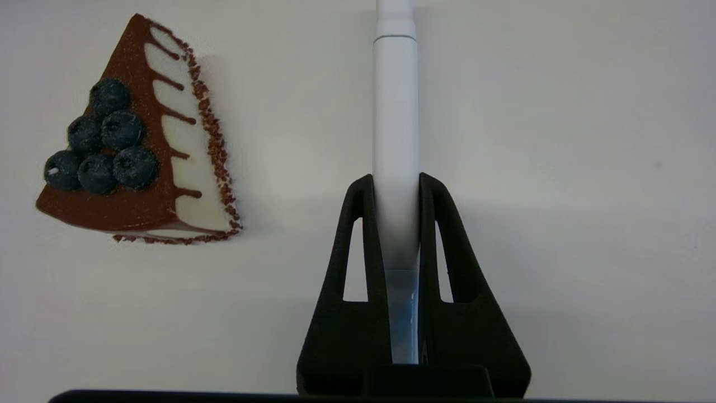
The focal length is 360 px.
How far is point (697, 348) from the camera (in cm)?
14.1
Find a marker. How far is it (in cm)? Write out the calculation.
Pixel: (395, 112)
Opposite edges: (373, 181), (418, 181)
Size in pixels = 418 - 373 = 45 px
True size ≈ 1.7 cm
Distance from the camera = focal length · true size / size in pixels = 360 · 1.7 / 45 = 13.6 cm
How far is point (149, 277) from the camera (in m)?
0.193
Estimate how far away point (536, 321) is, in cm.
15.3
